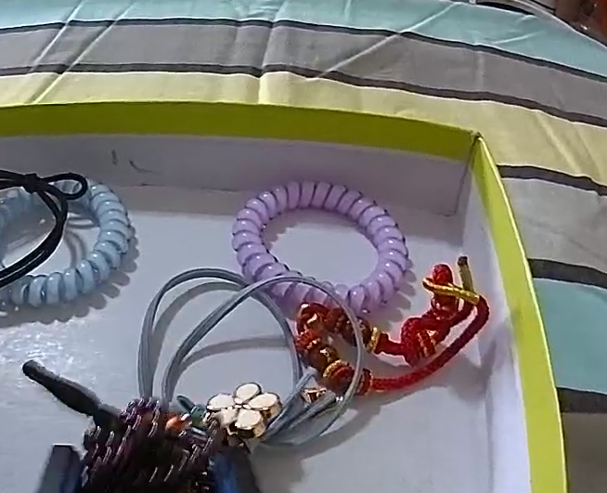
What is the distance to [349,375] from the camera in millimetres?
141

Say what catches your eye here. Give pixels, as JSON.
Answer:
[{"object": "dark purple bead bracelet", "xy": [148, 470]}, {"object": "blue coil tie", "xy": [112, 243]}, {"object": "purple coil tie", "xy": [320, 242]}]

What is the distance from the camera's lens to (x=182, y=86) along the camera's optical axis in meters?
0.242

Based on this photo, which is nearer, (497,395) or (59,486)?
(59,486)

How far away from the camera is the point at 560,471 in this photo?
10.1 cm

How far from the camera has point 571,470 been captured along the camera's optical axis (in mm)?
134

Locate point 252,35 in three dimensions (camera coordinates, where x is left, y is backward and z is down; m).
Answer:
(0.021, -0.277, -0.107)

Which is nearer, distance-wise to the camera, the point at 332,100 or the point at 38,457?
the point at 38,457

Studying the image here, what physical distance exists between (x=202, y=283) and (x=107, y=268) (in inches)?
1.10

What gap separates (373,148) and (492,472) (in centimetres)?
10.1

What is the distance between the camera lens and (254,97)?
0.239 meters

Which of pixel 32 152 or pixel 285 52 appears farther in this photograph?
pixel 285 52

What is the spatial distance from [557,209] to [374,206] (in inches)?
3.13

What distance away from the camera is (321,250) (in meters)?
0.174

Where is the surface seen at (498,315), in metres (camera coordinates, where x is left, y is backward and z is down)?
(-0.053, -0.147, 0.016)

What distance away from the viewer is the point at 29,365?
0.138 meters

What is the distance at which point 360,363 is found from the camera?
139mm

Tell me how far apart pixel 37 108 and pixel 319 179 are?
96mm
